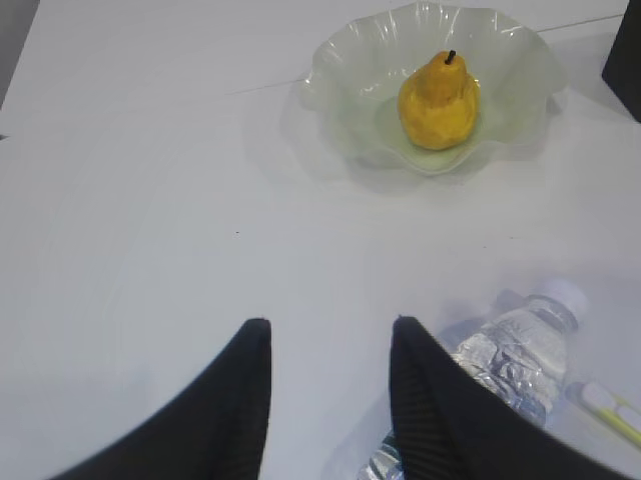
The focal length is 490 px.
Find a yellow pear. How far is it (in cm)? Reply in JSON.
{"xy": [439, 94], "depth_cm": 39.0}
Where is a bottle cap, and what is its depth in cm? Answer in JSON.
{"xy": [562, 290], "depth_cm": 30.5}
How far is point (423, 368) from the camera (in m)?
0.092
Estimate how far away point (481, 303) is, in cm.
34.9
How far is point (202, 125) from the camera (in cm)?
50.2
